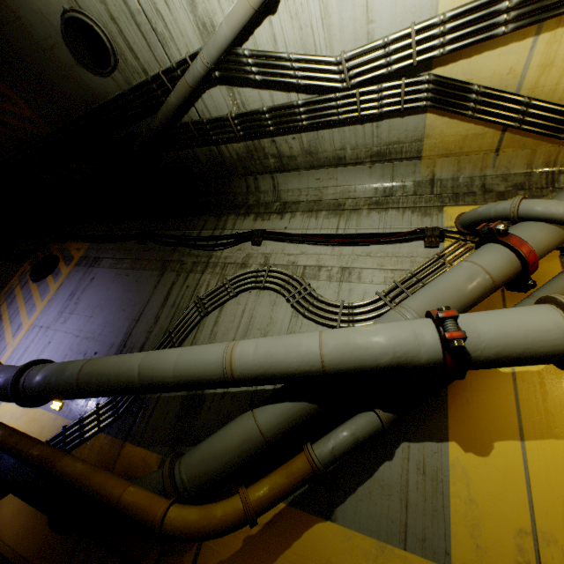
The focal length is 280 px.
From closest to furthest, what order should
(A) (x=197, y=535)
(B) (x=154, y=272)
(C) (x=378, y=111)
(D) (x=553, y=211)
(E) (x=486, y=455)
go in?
(A) (x=197, y=535), (E) (x=486, y=455), (D) (x=553, y=211), (C) (x=378, y=111), (B) (x=154, y=272)

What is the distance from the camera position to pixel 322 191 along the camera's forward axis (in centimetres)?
562

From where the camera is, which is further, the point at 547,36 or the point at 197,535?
the point at 547,36

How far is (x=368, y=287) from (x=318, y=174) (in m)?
2.61

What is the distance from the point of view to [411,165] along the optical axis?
16.0ft

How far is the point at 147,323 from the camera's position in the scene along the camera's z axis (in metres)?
5.22

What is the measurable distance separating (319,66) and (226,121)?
1876 millimetres

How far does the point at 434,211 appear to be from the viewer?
4641 mm

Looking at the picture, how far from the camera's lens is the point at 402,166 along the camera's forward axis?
4.95m

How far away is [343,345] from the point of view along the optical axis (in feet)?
8.74

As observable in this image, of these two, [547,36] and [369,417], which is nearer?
[369,417]

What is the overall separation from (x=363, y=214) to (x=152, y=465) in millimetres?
5062

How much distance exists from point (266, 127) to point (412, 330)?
4.18m

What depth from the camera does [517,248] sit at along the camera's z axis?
309cm

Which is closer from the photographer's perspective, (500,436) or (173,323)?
(500,436)

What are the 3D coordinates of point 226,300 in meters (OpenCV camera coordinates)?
(-0.97, 0.33, 4.88)

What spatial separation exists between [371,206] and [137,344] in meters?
4.88

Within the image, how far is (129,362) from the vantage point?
333 centimetres

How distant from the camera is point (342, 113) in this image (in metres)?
4.34

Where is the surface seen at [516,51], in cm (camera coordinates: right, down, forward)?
(279, -273, 335)

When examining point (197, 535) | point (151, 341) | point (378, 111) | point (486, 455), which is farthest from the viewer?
point (151, 341)

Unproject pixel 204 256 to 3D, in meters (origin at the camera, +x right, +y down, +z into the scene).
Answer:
(-1.57, -0.51, 5.73)

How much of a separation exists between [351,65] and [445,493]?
513 cm
